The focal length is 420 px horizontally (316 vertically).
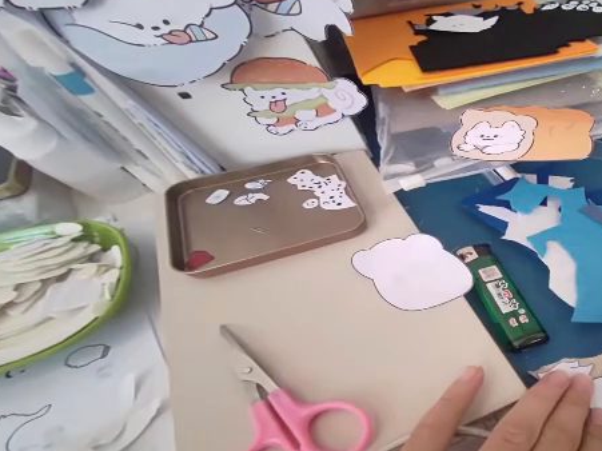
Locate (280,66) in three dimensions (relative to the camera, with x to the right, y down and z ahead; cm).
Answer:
(-0.9, -11.8, 28.3)

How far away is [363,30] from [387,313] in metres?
0.275

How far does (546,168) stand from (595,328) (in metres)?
0.159

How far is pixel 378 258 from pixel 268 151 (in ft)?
0.469

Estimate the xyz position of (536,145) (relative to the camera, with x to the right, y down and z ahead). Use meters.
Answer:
(0.114, -0.061, 0.209)

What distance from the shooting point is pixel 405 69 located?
277 millimetres

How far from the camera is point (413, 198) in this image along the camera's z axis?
297 mm

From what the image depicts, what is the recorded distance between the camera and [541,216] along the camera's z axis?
228 mm

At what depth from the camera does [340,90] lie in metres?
0.291

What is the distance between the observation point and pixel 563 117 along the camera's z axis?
216 millimetres

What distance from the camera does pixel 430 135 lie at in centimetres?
29.1

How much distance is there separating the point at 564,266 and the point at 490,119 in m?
0.124

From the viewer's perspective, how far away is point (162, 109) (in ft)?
1.034

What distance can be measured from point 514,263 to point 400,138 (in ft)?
0.451

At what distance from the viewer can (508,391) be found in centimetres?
16.4

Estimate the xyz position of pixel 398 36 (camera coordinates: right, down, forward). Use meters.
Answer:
(0.062, -0.178, 0.317)

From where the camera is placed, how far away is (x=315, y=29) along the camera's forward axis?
257 mm
